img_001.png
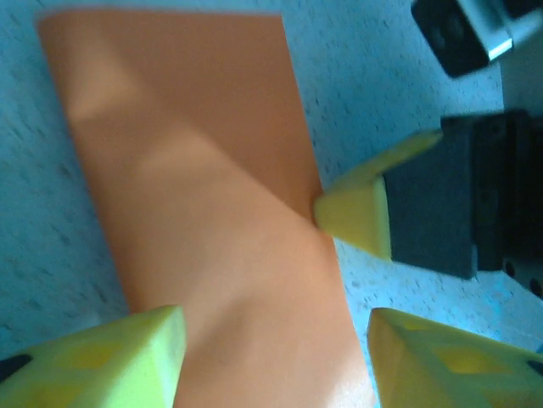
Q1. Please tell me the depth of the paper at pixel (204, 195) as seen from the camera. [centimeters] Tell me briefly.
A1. Maybe 13.6 cm.

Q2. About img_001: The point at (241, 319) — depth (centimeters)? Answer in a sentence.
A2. The camera is 14.0 cm from the point at (241, 319).

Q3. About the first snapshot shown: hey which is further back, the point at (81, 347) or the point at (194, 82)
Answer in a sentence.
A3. The point at (194, 82), it's more distant.

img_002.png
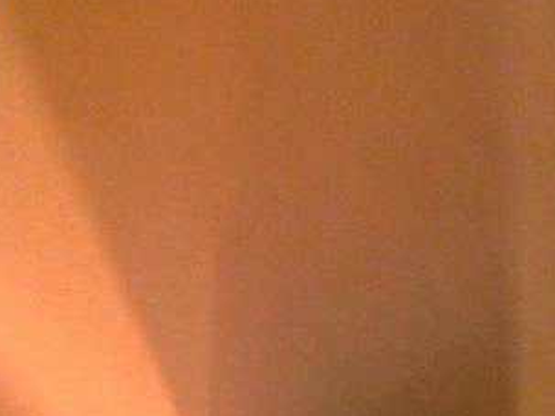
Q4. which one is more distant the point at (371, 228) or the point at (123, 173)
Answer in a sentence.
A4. I think the point at (123, 173).

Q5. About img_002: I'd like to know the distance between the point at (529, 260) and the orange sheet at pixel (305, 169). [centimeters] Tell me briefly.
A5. Looks like 2.6 cm.

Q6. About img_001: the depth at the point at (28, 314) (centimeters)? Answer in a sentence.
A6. I'd say 11.0 cm.

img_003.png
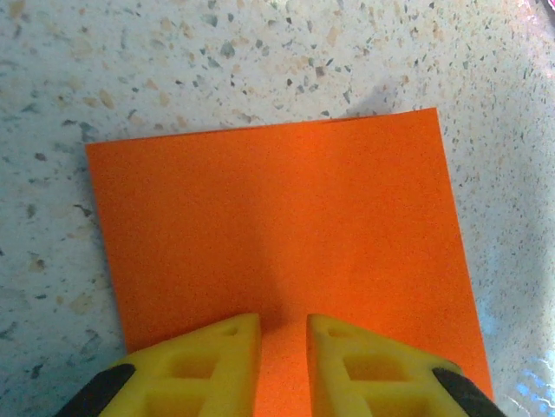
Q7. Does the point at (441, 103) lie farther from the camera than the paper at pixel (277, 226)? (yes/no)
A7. Yes

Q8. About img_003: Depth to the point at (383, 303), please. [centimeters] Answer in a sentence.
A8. It's about 11.6 cm away.

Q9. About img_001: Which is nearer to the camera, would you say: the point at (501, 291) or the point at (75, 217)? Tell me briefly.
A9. The point at (75, 217), it seems.

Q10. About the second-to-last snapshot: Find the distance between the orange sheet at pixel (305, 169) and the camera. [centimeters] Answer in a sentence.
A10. The camera is 7.8 cm from the orange sheet at pixel (305, 169).

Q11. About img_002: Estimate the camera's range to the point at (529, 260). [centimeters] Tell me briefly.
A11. Somewhere near 6.3 cm.

